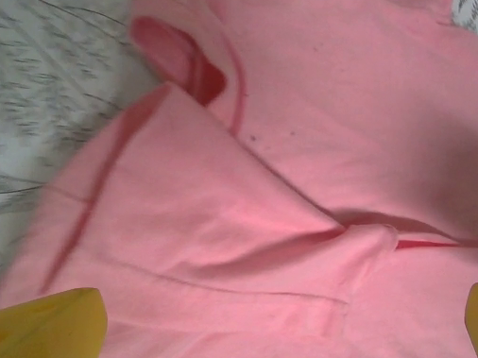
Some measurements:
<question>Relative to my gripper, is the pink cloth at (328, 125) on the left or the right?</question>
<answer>Hmm, right.</answer>
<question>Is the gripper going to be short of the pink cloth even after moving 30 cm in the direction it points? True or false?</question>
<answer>false</answer>
